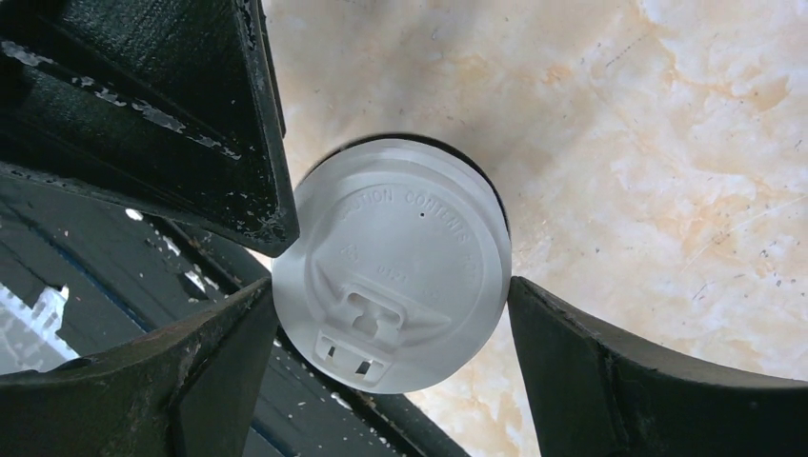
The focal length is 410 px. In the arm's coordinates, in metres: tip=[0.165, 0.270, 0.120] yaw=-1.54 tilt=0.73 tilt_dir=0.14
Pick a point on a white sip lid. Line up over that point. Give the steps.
White sip lid: pixel (391, 276)
Spot straight below the gripper: (393, 288)
Offset right in the image ~ 0.000 m
Offset up in the image ~ 0.007 m
Image right, in the arm's axes = (cos(yaw), sin(yaw)) = (cos(-1.54), sin(-1.54)) = (0.031, -1.000)
Image up, in the arm's axes = (-sin(yaw), cos(yaw)) = (1.000, 0.031)
Move = offset right * image right + offset up * image up = 0.000 * (0.031, -1.000) + 0.007 * (1.000, 0.031) = (0.007, 0.000) m
Goal = tip + move = (0.165, 0.270) + (0.007, 0.000) = (0.172, 0.270) m
Length of the move = sqrt(0.007**2 + 0.000**2) = 0.007 m
Lined up already (within 0.02 m)? 0.007 < 0.02, so yes
